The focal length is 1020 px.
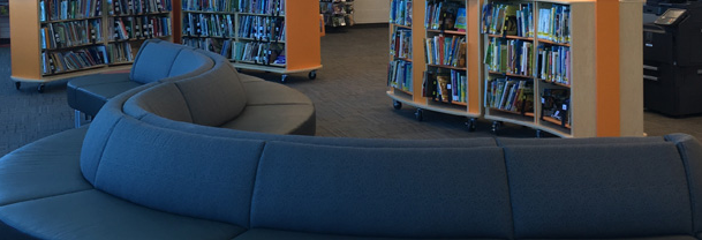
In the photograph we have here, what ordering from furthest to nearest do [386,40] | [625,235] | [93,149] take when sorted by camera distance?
1. [386,40]
2. [93,149]
3. [625,235]

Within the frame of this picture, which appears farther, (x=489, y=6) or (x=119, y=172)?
(x=489, y=6)

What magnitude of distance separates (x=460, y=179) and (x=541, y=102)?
4.32m

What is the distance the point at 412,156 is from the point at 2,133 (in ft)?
19.0

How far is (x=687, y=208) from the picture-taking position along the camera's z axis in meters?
3.61

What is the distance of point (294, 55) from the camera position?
12.0 m

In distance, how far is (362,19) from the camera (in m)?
20.1

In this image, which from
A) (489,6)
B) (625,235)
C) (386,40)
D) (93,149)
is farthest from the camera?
(386,40)

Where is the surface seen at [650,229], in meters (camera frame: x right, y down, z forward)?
(1.05, 0.38, 3.58)

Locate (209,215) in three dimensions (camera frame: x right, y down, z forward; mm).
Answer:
(-537, 360, 3842)

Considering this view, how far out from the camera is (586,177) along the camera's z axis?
360 centimetres

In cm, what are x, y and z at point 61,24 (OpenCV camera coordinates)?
(-327, -107, 1149)

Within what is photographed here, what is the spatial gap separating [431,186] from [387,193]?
16cm

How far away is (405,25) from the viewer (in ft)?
30.4

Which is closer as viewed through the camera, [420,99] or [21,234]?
[21,234]

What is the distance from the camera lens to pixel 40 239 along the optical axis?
3.71m

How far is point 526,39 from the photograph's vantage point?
25.6 feet

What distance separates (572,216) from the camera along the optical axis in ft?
11.7

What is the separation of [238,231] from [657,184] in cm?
151

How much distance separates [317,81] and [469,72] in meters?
4.00

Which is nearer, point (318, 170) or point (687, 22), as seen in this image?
point (318, 170)

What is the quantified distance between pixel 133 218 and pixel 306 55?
837cm

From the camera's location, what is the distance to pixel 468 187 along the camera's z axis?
141 inches
